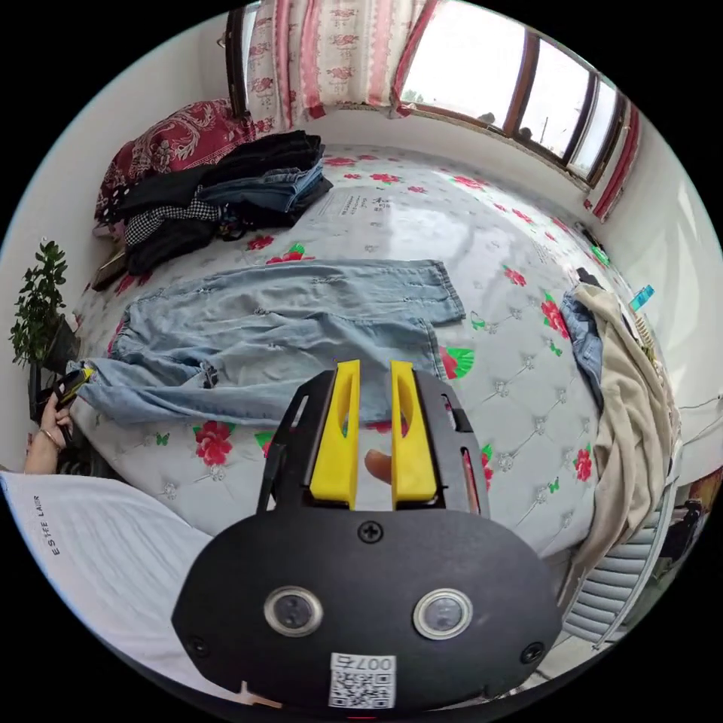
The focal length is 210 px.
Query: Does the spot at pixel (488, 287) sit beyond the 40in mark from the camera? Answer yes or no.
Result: no
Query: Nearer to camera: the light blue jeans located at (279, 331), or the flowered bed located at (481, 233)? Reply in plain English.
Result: In the comparison between the light blue jeans located at (279, 331) and the flowered bed located at (481, 233), the closer to the camera is the light blue jeans.
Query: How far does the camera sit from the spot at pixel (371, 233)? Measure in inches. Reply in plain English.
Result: In camera coordinates, the spot at pixel (371, 233) has a depth of 19.3in.
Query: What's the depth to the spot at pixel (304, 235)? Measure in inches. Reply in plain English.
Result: The distance between the camera and the spot at pixel (304, 235) comes out to 19.0in.
